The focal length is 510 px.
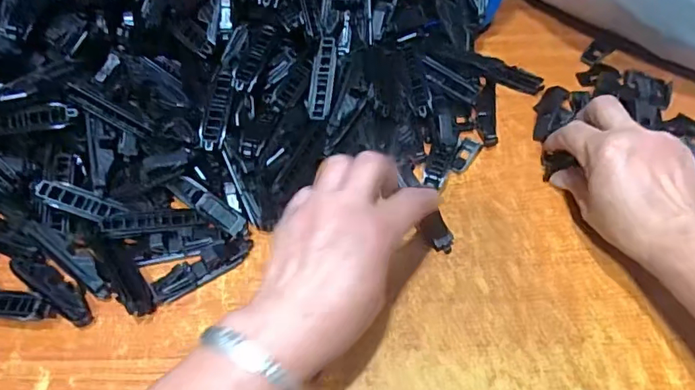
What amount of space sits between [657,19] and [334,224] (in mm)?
361

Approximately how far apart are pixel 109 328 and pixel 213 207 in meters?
0.112

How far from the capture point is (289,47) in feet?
1.470

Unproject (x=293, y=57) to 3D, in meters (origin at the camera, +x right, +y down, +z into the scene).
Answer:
(-0.048, -0.121, 0.444)

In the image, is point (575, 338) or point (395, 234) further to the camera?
point (575, 338)

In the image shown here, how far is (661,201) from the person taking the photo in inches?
12.75

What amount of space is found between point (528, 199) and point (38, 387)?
38.4 centimetres

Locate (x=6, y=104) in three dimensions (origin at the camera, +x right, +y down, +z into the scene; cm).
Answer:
(-26.4, -7.0, 39.1)

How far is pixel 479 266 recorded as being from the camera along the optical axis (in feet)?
1.254

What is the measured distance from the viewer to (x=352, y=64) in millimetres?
454

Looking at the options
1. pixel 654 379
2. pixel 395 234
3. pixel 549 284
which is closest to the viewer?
pixel 395 234

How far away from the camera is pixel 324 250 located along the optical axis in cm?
28.8

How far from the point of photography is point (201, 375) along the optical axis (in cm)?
25.8

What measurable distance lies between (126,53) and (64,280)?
191mm

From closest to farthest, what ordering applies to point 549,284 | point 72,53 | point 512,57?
point 549,284 < point 72,53 < point 512,57

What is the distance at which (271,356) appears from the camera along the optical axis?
260mm

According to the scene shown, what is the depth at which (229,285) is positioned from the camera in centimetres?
37.6

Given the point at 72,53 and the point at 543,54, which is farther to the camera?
the point at 543,54

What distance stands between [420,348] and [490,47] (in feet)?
1.102

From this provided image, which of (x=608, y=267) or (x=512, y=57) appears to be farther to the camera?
(x=512, y=57)

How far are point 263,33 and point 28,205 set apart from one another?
0.777ft

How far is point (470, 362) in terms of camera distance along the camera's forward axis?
33.9 centimetres

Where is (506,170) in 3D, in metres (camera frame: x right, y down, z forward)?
(0.137, -0.021, 0.438)
